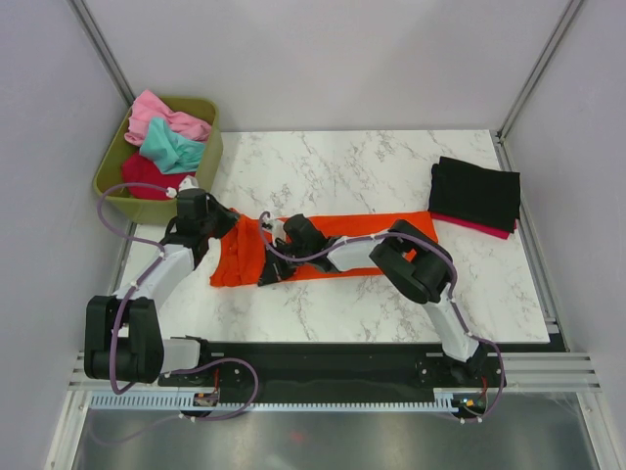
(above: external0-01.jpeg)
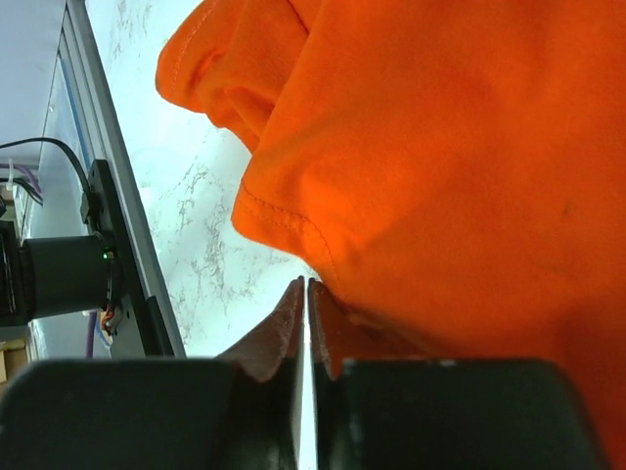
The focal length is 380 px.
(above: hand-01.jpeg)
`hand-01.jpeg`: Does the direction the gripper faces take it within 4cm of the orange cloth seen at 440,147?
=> No.
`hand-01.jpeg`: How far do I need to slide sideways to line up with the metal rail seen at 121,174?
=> 16.1cm left.
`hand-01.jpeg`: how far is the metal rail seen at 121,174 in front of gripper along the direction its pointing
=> About 17.4cm.
